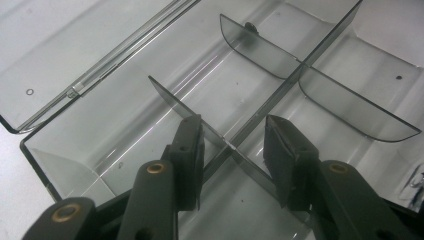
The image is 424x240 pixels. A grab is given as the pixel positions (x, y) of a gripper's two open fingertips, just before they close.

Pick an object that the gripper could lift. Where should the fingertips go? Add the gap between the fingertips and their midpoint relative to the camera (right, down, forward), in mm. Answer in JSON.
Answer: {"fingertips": [[139, 109], [186, 78]], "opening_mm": 36, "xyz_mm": [-31, -17, 138]}

